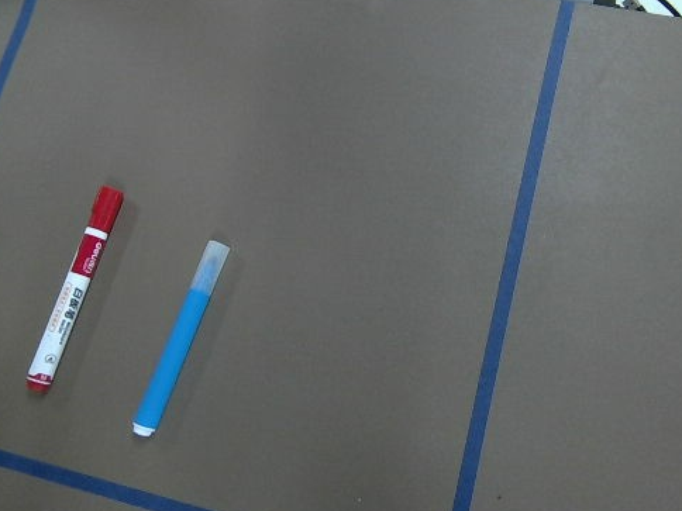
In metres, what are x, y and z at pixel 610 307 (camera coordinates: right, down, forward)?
(0.172, 0.033, 0.413)

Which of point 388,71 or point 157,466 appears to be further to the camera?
point 388,71

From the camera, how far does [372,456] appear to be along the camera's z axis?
40.5 cm

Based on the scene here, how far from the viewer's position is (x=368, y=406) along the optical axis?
0.413m

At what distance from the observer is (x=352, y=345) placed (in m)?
0.423

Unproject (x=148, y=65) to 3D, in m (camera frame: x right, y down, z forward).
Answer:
(-0.144, -0.142, 0.487)

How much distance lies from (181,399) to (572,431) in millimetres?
249

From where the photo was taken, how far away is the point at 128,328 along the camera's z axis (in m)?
0.441

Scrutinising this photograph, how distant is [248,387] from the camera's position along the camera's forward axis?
1.389 ft

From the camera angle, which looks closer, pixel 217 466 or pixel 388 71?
pixel 217 466

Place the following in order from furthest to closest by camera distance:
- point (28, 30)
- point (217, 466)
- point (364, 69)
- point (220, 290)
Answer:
point (28, 30), point (364, 69), point (220, 290), point (217, 466)

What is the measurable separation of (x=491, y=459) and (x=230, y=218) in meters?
0.233

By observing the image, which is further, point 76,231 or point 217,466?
point 76,231

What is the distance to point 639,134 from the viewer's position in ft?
1.438

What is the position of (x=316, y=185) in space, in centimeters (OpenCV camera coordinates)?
(-1.7, -4.9, 45.2)

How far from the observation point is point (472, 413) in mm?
406

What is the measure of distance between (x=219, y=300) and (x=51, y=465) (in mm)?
152

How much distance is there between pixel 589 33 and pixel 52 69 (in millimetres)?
396

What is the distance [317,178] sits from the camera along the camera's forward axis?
45.3cm

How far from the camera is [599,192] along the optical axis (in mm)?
432

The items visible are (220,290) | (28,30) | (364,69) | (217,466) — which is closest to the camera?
(217,466)

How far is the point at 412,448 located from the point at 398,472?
1.7 centimetres

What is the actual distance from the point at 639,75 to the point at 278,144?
254mm
